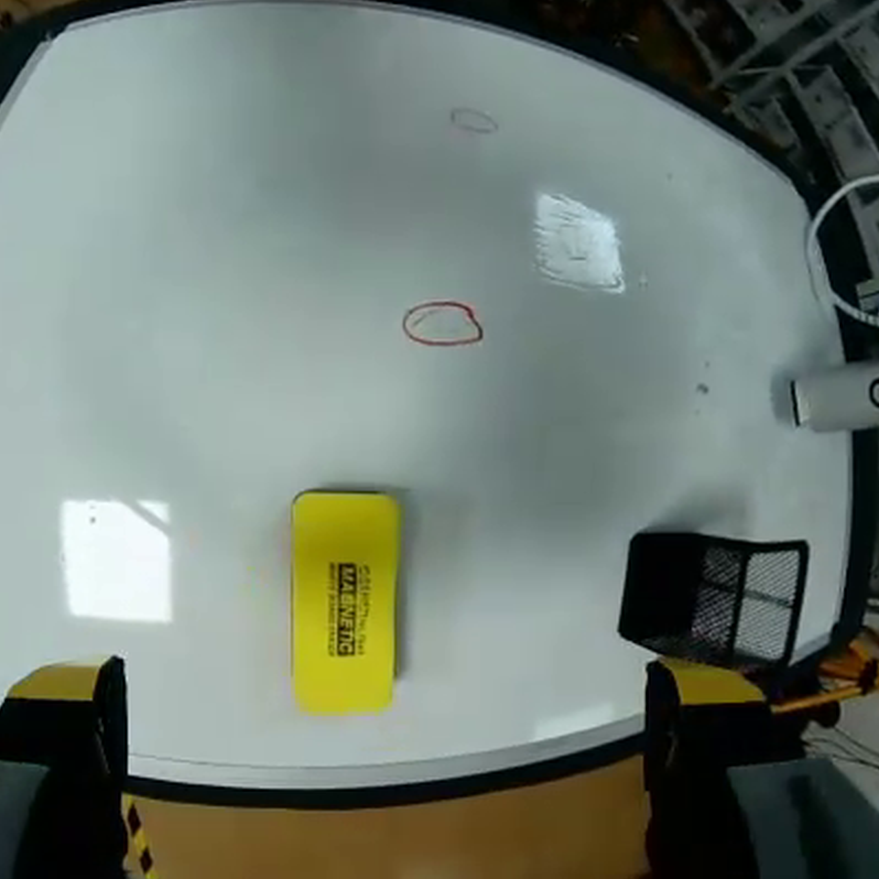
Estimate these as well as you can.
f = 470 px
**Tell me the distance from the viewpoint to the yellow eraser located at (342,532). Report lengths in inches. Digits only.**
8.2

